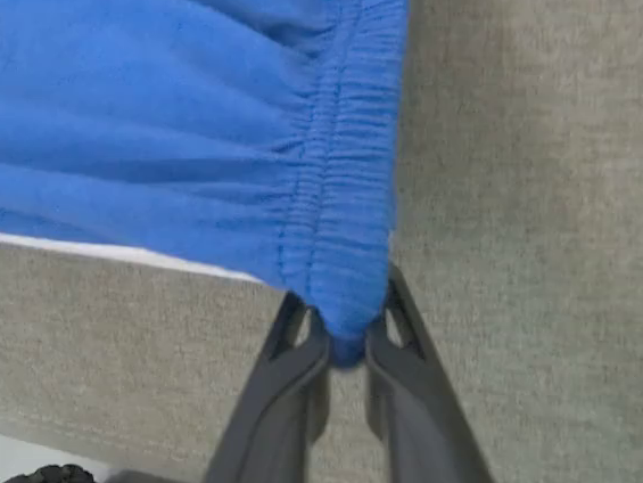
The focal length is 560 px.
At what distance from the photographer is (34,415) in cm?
21.3

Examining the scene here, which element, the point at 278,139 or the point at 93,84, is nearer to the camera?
the point at 278,139

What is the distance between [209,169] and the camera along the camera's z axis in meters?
0.144

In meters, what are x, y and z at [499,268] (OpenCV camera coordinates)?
(0.047, 0.007, 0.147)

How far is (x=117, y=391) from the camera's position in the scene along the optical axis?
0.649 ft

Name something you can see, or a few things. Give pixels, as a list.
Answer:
- gathered elastic waistband (352, 80)

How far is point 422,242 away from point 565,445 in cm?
6.3

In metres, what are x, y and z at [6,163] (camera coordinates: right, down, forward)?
(-0.092, -0.023, 0.166)

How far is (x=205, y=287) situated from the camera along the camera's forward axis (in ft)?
0.598

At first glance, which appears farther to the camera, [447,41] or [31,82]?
[31,82]

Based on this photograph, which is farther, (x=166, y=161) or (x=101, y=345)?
(x=101, y=345)

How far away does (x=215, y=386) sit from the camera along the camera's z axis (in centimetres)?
18.3

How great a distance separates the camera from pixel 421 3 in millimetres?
153

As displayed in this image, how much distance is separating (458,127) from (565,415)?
0.079 metres

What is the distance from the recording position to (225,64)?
0.150 m

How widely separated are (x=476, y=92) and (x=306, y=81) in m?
0.046

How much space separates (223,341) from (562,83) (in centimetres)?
12.4

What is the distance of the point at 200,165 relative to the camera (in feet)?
0.473
